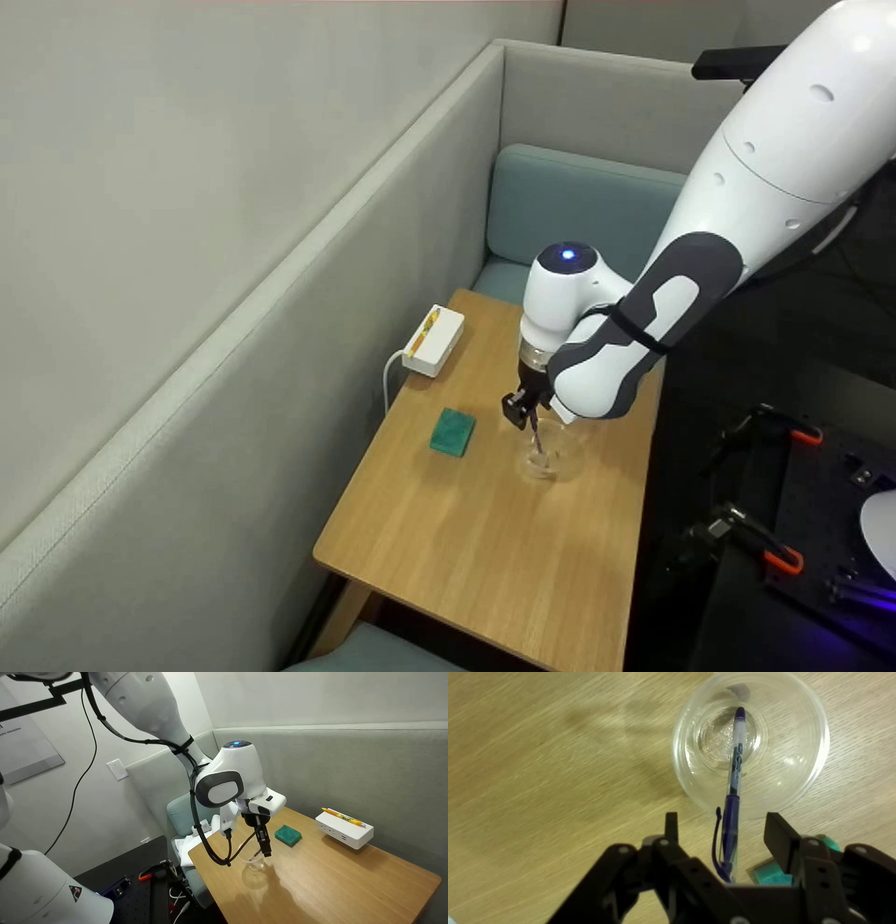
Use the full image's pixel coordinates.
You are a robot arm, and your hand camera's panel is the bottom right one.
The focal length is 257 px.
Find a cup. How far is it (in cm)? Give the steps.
Location: (792, 739)
Opposite edges: (672, 747), (828, 747)
Size in pixels = 828 - 672 = 156 px
Physical size ≈ 13.8 cm
Distance from the camera = focal length × physical size / size in pixels = 257 × 13.8 / 156 = 22.7 cm
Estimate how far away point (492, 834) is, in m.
0.26
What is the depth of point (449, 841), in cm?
25.9
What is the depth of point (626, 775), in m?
0.24
